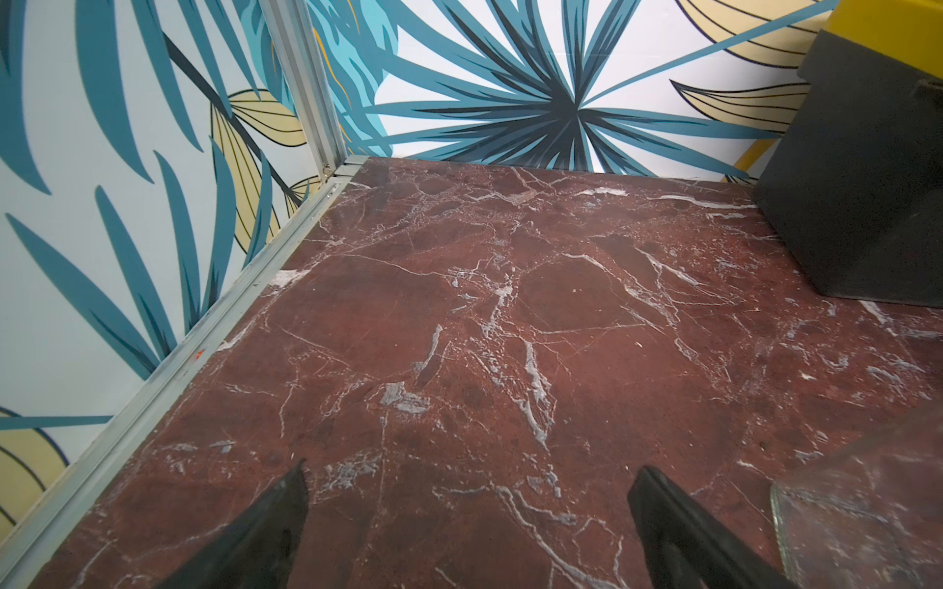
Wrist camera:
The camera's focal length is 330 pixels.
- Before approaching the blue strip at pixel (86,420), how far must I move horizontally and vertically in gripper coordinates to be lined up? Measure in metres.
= left 0.273 / down 0.093
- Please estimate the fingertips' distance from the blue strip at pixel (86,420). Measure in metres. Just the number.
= 0.309
